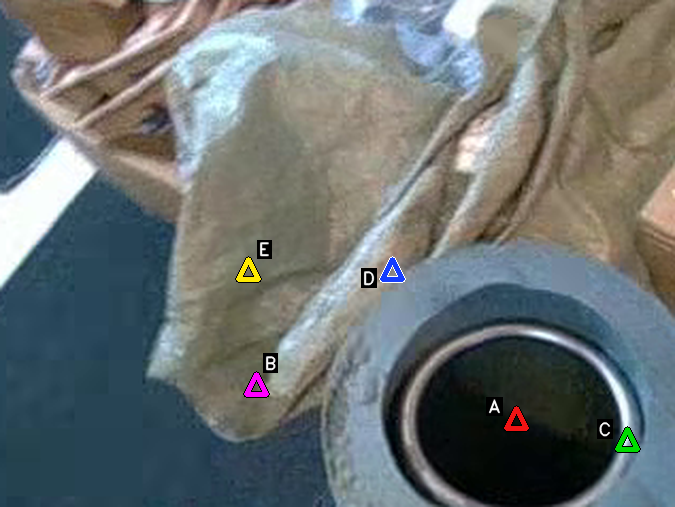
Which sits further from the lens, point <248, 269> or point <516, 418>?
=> point <248, 269>
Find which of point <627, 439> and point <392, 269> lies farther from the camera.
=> point <392, 269>
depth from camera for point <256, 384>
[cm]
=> 79.2cm
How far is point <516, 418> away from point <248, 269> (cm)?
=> 69.3cm
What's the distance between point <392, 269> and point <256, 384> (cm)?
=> 18.0cm
